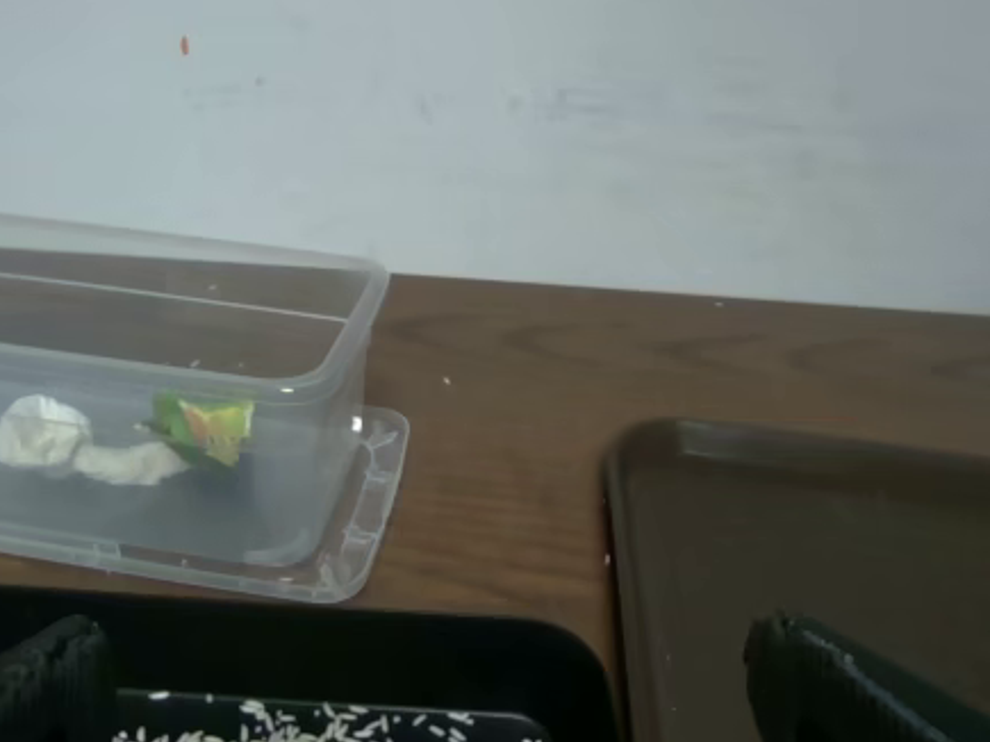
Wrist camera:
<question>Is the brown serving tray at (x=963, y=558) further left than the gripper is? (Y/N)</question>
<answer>N.</answer>
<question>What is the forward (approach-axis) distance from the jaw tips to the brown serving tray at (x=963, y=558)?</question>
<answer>8.4 inches.</answer>
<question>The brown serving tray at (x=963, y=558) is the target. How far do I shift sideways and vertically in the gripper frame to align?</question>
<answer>Right 10.3 inches, then down 6.2 inches.</answer>
